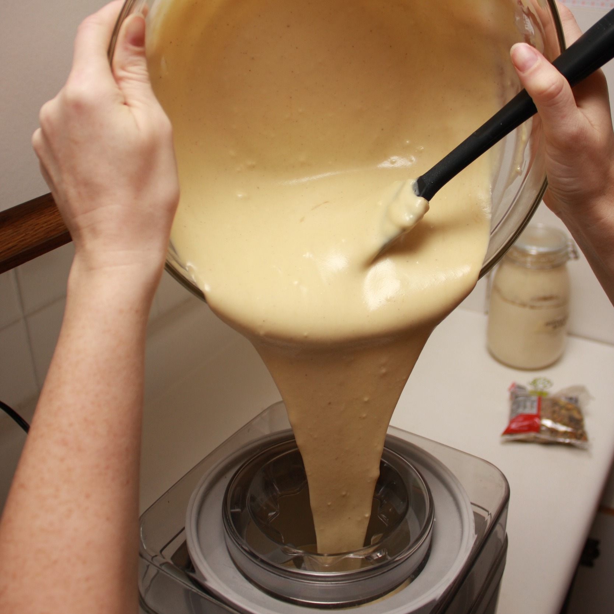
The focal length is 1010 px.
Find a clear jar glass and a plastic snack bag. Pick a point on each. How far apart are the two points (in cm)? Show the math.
Clear jar glass: pixel (532, 300), depth ~ 122.8 cm
Plastic snack bag: pixel (547, 414), depth ~ 119.1 cm
Gap in the image plane ~ 13.5 cm
Depth gap = 122.8 - 119.1 = 3.7 cm
Distance = sqrt(gap in the image plane**2 + depth gap**2) = sqrt(13.5**2 + 3.7**2) = 14.0 cm
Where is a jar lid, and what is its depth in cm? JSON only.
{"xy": [542, 247], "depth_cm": 120.7}
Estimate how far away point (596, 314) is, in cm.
131.0
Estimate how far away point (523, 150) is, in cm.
86.5
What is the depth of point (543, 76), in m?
0.766
